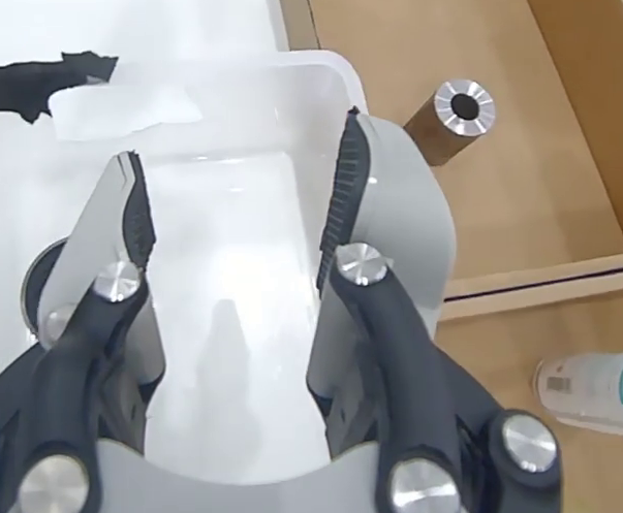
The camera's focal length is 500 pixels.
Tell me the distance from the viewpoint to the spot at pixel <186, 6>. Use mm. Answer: around 325 mm
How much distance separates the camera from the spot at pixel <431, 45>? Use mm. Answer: around 352 mm
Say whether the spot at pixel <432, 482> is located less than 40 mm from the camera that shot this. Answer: no
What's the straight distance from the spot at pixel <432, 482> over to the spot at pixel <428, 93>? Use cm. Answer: around 31.8 cm
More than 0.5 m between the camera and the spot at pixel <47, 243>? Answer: no
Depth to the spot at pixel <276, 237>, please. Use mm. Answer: around 306 mm
